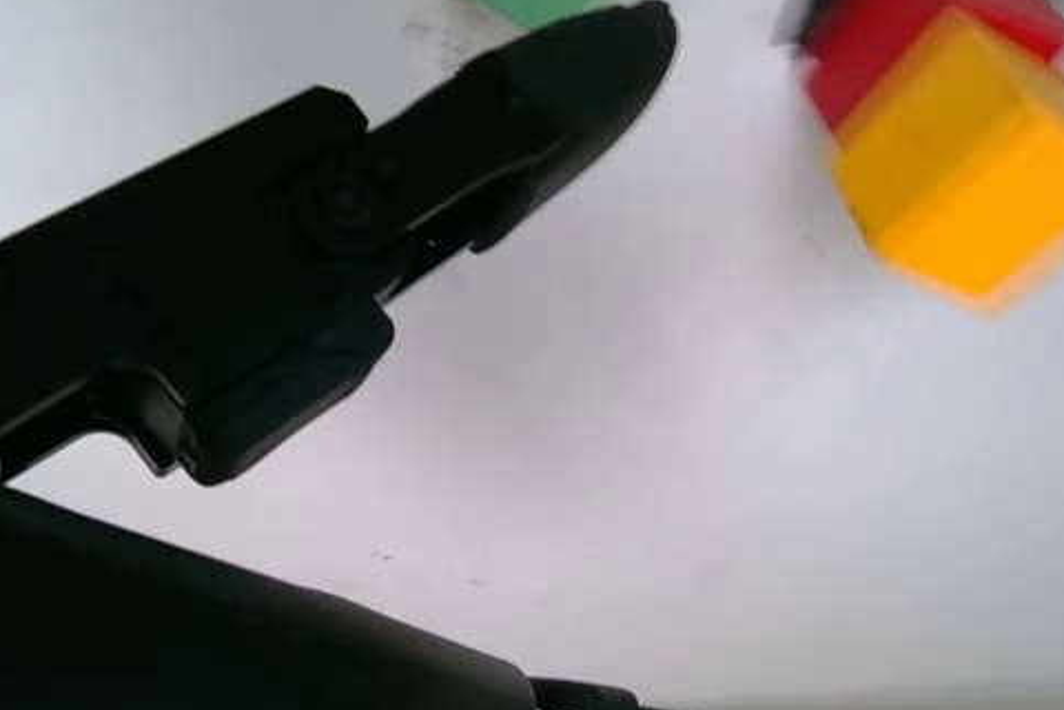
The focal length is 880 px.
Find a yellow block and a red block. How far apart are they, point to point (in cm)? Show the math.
Yellow block: at (976, 163), depth: about 21.1 cm
Red block: at (887, 7), depth: about 24.8 cm
Offset in the image plane: about 5.7 cm
Depth offset = 24.8 - 21.1 = 3.7 cm
Straight-line distance = sqrt(offset in the image plane^2 + depth offset^2) = sqrt(5.7^2 + 3.7^2) = 6.8 cm
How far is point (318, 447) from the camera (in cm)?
44.8
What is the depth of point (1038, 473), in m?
0.494
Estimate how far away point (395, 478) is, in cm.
47.1
